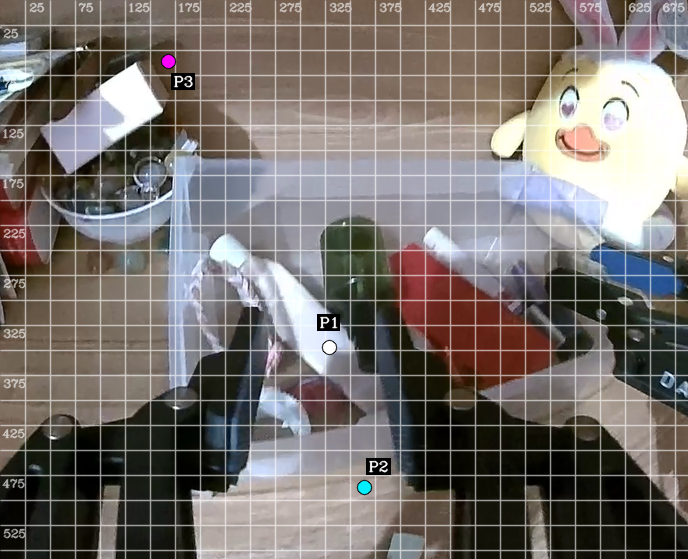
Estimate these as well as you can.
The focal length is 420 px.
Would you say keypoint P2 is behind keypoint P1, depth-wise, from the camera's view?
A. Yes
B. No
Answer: B.
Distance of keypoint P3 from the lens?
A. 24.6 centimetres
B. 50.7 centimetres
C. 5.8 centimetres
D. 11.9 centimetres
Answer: A.
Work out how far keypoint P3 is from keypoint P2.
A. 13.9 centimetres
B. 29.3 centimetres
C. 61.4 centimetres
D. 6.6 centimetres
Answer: B.
